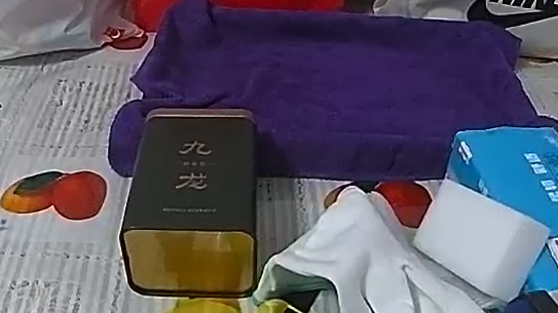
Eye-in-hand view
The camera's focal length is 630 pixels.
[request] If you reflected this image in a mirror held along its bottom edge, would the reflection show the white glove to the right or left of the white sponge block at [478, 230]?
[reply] left
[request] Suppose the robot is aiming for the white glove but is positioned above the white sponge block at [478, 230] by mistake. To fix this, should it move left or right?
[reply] left
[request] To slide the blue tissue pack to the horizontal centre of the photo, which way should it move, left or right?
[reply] left
